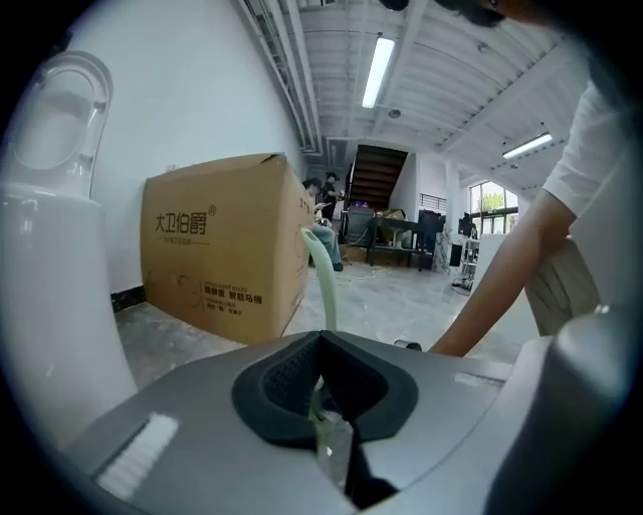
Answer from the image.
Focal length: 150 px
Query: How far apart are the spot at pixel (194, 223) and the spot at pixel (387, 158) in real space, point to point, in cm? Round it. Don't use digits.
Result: four hundred twenty-three centimetres
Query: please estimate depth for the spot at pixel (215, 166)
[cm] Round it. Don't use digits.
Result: forty-one centimetres
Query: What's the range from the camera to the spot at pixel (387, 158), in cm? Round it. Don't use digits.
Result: three hundred twenty-six centimetres
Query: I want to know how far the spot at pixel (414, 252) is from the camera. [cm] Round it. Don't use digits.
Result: two hundred sixty-three centimetres
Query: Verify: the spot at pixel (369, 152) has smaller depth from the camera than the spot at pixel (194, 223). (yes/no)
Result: no
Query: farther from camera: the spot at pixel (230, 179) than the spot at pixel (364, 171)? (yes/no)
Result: no
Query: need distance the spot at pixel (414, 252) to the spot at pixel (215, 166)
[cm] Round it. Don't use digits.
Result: three hundred six centimetres
